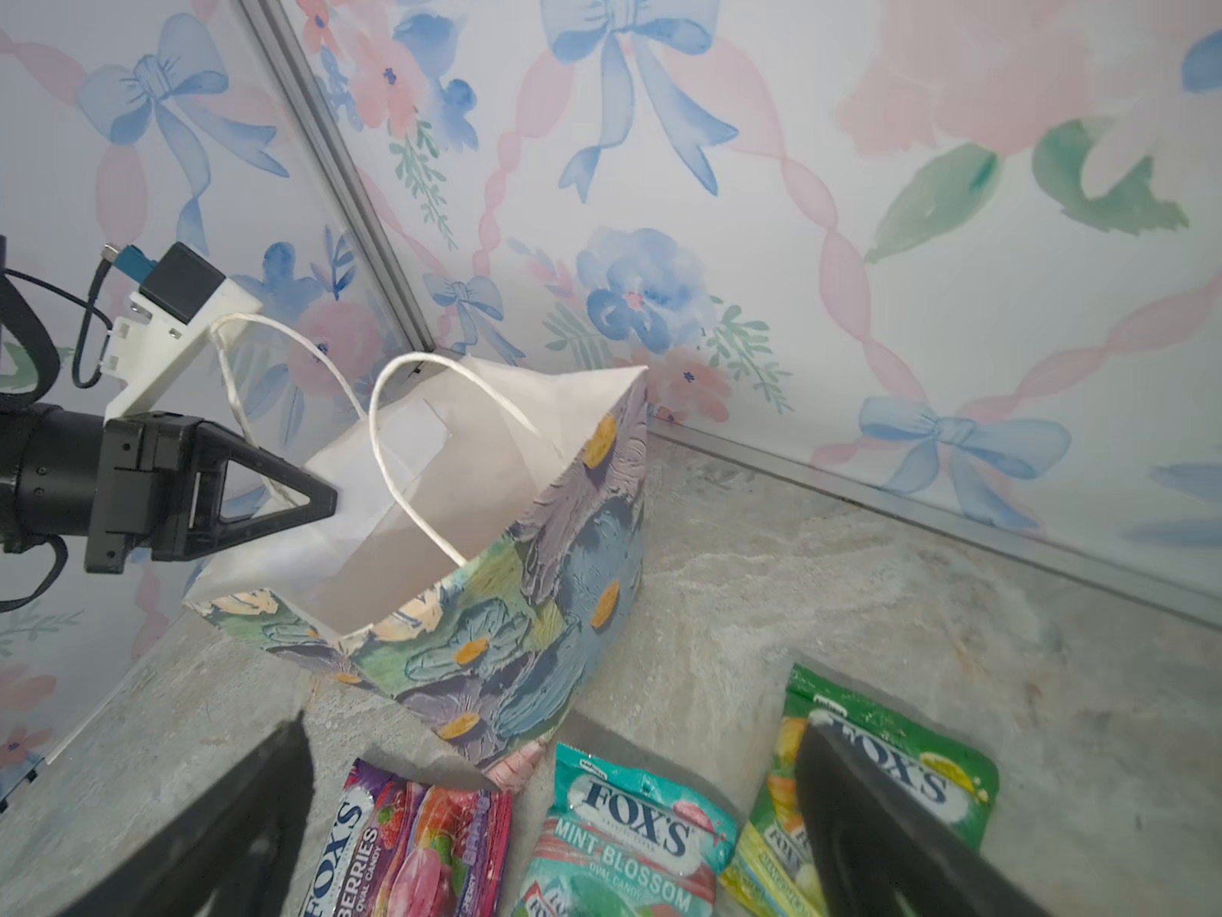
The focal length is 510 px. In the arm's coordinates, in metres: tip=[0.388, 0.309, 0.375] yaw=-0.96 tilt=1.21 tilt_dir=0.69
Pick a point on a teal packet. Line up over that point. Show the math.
Teal packet: pixel (632, 851)
Going straight down, the gripper lands at: (648, 894)
Gap right in the picture ≈ -0.008 m
Gap up in the picture ≈ 0.022 m
Picture right, in the arm's axes = (cos(yaw), sin(yaw)) = (cos(-0.96), sin(-0.96)) = (0.574, -0.819)
Picture up, in the arm's axes = (-sin(yaw), cos(yaw)) = (0.819, 0.574)
Move = gap right · picture right + gap up · picture up = -0.008 · (0.574, -0.819) + 0.022 · (0.819, 0.574) = (0.013, 0.019) m
Goal = tip + move = (0.388, 0.309) + (0.013, 0.019) = (0.401, 0.328) m
Distance to move = √(0.013² + 0.019²) = 0.023 m
Lined up to begin with (within 0.02 m)? 0.023 ≥ 0.02, so no
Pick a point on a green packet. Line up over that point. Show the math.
Green packet: pixel (948, 775)
Going straight down, the gripper lands at: (648, 894)
Gap right in the picture ≈ 0.211 m
Gap up in the picture ≈ 0.056 m
Picture right, in the arm's axes = (cos(yaw), sin(yaw)) = (cos(-0.96), sin(-0.96)) = (0.574, -0.819)
Picture up, in the arm's axes = (-sin(yaw), cos(yaw)) = (0.819, 0.574)
Move = gap right · picture right + gap up · picture up = 0.211 · (0.574, -0.819) + 0.056 · (0.819, 0.574) = (0.167, -0.141) m
Goal = tip + move = (0.388, 0.309) + (0.167, -0.141) = (0.555, 0.168) m
Distance to move = √(0.167² + (-0.141)²) = 0.219 m
Lined up to begin with (within 0.02 m)? 0.219 ≥ 0.02, so no
